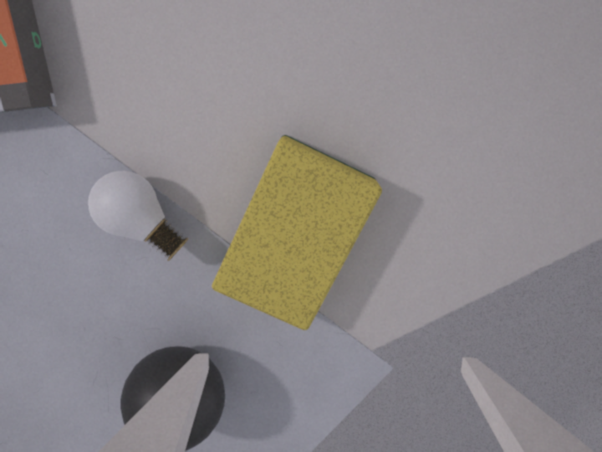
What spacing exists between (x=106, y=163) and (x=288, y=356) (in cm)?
15.3

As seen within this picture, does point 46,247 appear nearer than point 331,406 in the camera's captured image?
Yes

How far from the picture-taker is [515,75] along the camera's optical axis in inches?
10.02

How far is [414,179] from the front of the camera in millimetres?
270

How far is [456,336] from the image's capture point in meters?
1.00

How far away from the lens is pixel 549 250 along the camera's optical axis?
0.28 metres

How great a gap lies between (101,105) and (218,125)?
63 millimetres

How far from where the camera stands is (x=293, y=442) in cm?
31.7

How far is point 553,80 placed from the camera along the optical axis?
255 millimetres

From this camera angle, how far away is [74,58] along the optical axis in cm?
25.8

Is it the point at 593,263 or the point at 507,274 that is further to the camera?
the point at 593,263

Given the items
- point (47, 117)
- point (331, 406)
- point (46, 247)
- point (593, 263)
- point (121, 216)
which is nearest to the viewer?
point (121, 216)

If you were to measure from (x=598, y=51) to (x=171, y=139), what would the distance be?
22.5 centimetres

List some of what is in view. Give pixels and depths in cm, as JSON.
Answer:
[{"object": "ball", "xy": [159, 374], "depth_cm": 25.7}, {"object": "bulb", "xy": [132, 211], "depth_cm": 24.6}, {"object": "sponge", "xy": [296, 233], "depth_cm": 25.1}]

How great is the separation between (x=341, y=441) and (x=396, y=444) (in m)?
0.12

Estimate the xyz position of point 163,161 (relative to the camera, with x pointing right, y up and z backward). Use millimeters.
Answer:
(-76, 35, -271)

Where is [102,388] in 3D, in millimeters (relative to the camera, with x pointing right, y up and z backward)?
(-125, -102, -310)

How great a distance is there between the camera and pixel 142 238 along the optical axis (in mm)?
256
